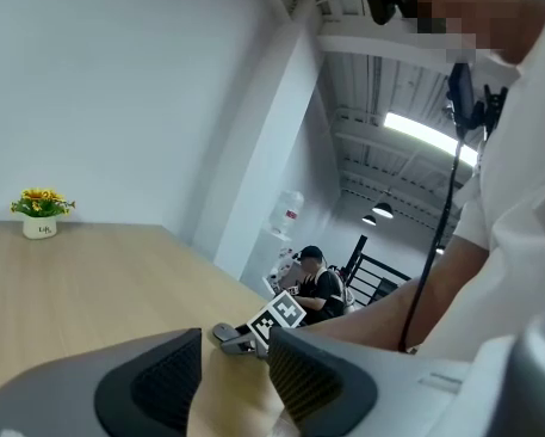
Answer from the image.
the surface at (119,149) camera distance: 62.1 centimeters
the surface at (282,130)-the surface at (329,352) closer to camera: the surface at (329,352)
lens-to-surface at (247,336) distance: 31.2 centimeters
the surface at (104,165) z-depth: 57.5 centimeters
distance between the surface at (104,165) and the surface at (119,149): 10.0 centimeters
